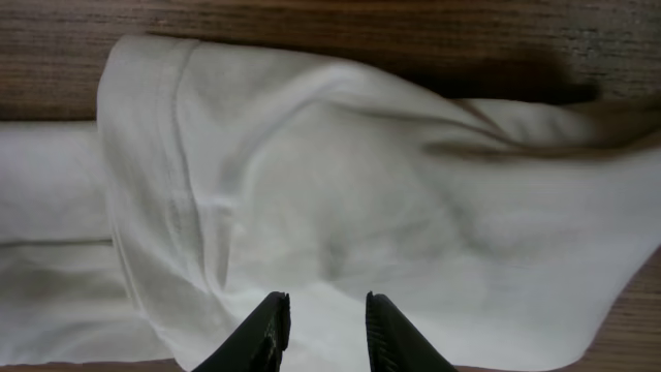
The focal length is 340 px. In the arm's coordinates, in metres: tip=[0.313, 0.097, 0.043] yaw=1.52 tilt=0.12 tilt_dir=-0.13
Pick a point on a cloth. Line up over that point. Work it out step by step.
Cloth: at (317, 184)
Where the gripper would land: (328, 213)
Gap right in the image ≈ -0.005 m
Gap up in the image ≈ 0.013 m
Image right, in the arm's axes = (cos(yaw), sin(yaw)) = (cos(1.52), sin(1.52)) = (0.051, 0.999)
Image up, in the arm's axes = (-sin(yaw), cos(yaw)) = (-0.999, 0.051)
Move = gap right × image right + gap up × image up = -0.005 × (0.051, 0.999) + 0.013 × (-0.999, 0.051) = (-0.013, -0.004) m
Target = tip + move = (0.313, 0.097) + (-0.013, -0.004) = (0.300, 0.093) m
Distance to move = √((-0.013)² + (-0.004)²) = 0.014 m
Lined up already (within 0.02 m)? 0.014 < 0.02, so yes
